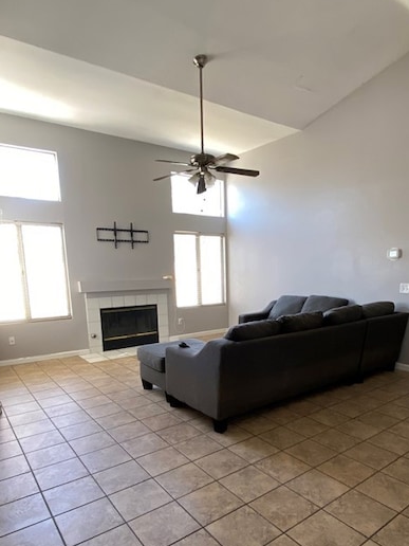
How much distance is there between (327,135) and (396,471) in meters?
4.73

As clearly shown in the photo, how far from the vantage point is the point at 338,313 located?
12.2ft

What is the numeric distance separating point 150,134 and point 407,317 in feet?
15.7

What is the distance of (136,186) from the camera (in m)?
6.62

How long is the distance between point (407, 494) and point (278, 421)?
128 cm

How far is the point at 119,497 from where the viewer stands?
85.2 inches

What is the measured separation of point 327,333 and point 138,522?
2.38 m

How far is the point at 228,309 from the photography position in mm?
7719

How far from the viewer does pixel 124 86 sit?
4704 mm

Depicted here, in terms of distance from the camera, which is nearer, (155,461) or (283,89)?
(155,461)

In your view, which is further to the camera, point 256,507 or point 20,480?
point 20,480

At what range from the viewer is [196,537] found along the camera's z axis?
177 centimetres

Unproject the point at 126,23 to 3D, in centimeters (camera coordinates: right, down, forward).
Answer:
(-66, -215, 368)

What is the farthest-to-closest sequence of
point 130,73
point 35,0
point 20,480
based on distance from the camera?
point 130,73 → point 35,0 → point 20,480

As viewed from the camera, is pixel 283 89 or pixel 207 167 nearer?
pixel 207 167

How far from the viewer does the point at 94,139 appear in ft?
20.6

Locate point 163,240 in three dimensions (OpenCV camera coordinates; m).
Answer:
(-0.71, -0.52, 6.92)

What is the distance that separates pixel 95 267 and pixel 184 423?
3.70 m

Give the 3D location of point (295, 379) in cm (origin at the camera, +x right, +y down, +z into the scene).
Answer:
(89, 104, 334)

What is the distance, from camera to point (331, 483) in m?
2.15

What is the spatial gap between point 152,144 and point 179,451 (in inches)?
216

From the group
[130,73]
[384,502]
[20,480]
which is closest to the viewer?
[384,502]

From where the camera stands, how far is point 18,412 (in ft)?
12.1
